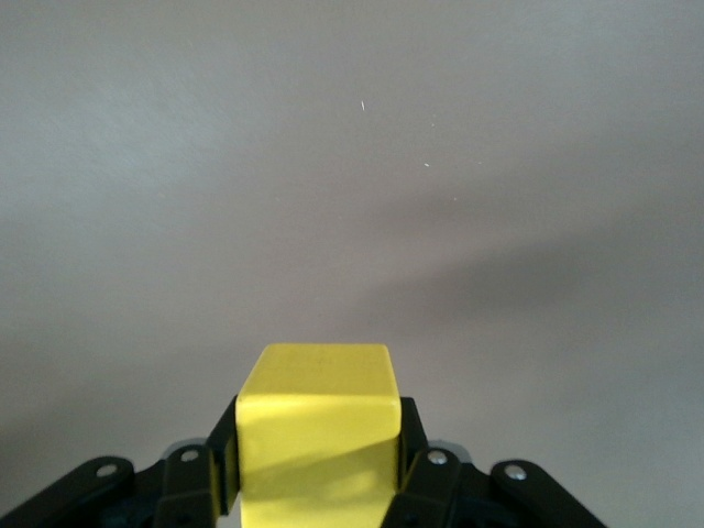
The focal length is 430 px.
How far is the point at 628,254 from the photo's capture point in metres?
0.366

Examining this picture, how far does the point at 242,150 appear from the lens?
0.333 meters

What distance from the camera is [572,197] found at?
0.351m

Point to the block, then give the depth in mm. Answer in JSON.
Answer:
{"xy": [316, 424], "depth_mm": 133}

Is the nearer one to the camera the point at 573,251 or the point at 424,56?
the point at 424,56

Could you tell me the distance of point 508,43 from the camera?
1.050ft

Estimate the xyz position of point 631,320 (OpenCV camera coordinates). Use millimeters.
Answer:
(250, 50, 381)

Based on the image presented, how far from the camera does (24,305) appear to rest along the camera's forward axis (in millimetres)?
357

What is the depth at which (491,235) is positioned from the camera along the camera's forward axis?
1.171ft

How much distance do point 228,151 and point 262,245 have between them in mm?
79

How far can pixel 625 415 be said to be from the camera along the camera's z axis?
1.332 feet

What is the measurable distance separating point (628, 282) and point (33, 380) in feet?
1.751

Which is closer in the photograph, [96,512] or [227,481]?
[96,512]

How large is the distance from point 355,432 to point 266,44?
11.43 inches

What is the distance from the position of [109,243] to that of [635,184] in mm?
437

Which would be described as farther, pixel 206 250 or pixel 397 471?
pixel 206 250

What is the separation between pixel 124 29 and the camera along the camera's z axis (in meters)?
0.308

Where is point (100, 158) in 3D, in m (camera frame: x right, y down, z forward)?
(-0.199, -0.084, 0.330)
